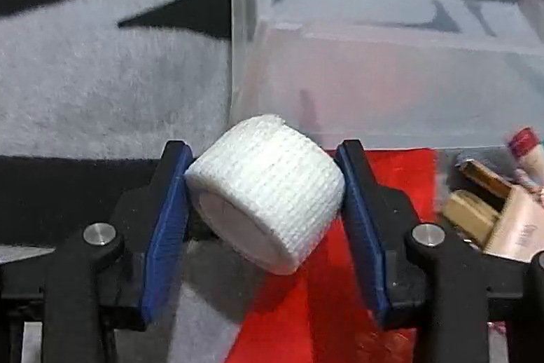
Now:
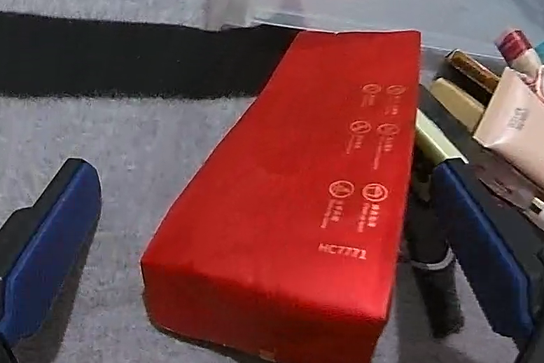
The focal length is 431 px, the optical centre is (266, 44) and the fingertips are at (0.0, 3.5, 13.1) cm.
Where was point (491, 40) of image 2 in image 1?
[501, 136]
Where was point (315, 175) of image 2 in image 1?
[343, 328]
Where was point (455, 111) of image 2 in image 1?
[466, 226]
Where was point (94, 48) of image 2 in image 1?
[123, 193]
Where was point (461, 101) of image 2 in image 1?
[472, 218]
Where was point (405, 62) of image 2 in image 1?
[420, 189]
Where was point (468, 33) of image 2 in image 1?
[479, 125]
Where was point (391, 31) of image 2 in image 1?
[406, 149]
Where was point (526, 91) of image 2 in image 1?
[532, 205]
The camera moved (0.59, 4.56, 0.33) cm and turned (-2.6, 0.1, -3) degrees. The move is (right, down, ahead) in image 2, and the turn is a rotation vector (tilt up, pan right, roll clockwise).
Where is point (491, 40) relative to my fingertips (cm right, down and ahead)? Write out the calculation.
Same point in image 1: (501, 136)
Lens distortion: too large to triangulate
Depth ≈ 19.2 cm
Right of the camera ≈ 11.1 cm
Down from the camera ≈ -0.2 cm
From the fingertips = (right, down, depth) - fingertips = (11.1, -0.2, 19.2) - (0.0, 3.5, 13.1) = (11.1, -3.7, 6.1) cm
Between the fingers? no
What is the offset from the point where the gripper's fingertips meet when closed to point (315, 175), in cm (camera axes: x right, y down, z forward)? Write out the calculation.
Same point in image 1: (343, 328)
Lens distortion: too large to triangulate
Depth ≈ 10.3 cm
Right of the camera = (x - centre x) × depth / focal length = (315 - 266) × 10.3 / 431 = 1.2 cm
Down from the camera = (y - centre y) × depth / focal length = (175 - 44) × 10.3 / 431 = 3.1 cm
From the fingertips = (right, down, depth) - fingertips = (1.2, 3.1, 10.3) - (0.0, 3.5, 13.1) = (1.2, -0.4, -2.8) cm
Between the fingers? maybe
